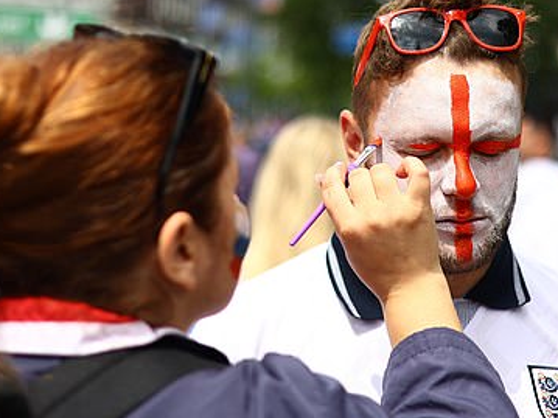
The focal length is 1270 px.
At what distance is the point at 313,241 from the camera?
401cm

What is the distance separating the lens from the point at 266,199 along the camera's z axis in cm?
470

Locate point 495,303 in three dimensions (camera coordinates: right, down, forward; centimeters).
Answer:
(37, 16, 218)

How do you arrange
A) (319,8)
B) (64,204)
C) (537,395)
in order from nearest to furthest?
(64,204) → (537,395) → (319,8)

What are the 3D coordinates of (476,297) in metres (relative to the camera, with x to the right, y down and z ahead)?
(0.34, 0.15, 2.18)

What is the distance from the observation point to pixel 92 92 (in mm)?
1396

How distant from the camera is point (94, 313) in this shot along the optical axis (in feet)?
4.67

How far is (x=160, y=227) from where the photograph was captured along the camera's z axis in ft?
4.72

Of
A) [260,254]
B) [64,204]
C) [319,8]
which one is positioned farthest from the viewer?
[319,8]

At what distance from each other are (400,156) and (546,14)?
3253 centimetres

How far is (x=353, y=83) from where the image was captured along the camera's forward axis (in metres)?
2.36

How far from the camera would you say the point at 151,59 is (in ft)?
4.76

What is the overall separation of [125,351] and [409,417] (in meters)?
0.35

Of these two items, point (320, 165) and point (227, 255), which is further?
point (320, 165)

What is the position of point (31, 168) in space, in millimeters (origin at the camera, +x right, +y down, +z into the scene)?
(-267, -44, 1371)

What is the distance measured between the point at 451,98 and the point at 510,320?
39 centimetres

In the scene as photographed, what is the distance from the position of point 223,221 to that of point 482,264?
77 centimetres

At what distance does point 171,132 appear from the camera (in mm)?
1426

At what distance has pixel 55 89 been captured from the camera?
1.40m

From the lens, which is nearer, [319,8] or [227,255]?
[227,255]

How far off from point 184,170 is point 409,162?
0.34 metres

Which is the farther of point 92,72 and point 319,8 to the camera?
point 319,8

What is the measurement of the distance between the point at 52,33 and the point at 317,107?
47.1 ft
